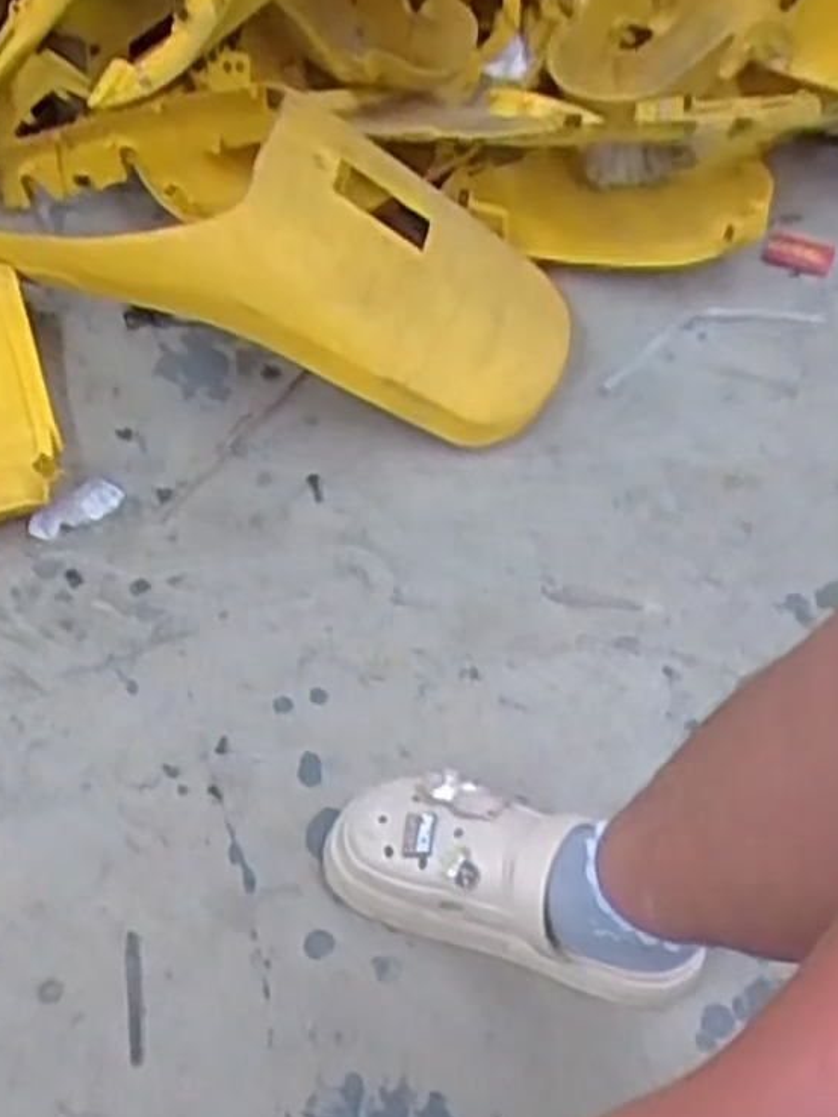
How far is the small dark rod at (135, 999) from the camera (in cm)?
84.4
